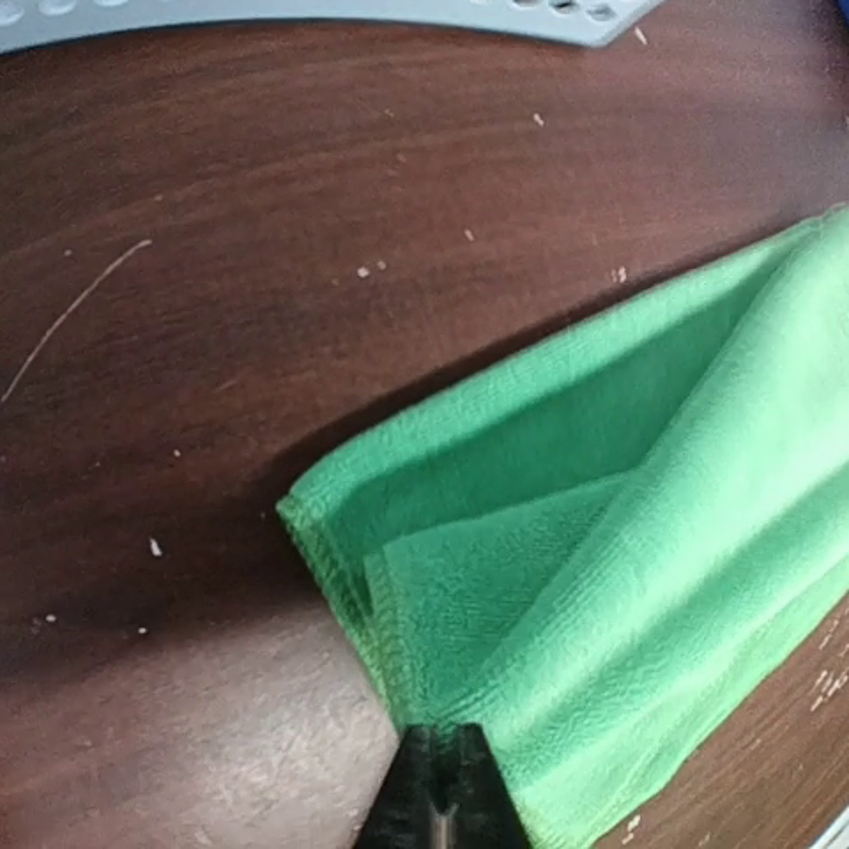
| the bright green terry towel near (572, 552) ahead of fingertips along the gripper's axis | 6 cm |
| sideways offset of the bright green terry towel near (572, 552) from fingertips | 3 cm right |
